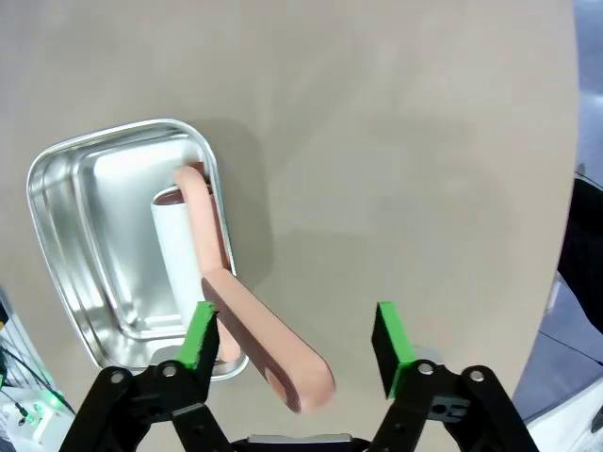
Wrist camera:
In this photo, of the spot at pixel (270,328) and the spot at pixel (285,36), the more distant one is the spot at pixel (285,36).
Between the square steel pan seen at (65,236) and the spot at pixel (403,376), the distance is 0.229 metres.
The real-world distance between the spot at pixel (255,57) and the spot at pixel (285,36) is approximately 0.026 metres.
Measured in 3D, the distance from the spot at pixel (334,71) to the spot at pixel (548,54) is 0.219 metres.
The square steel pan seen at (65,236) appears at a camera distance of 0.202 metres.
The spot at pixel (213,26) appears at a camera distance of 0.199 metres.
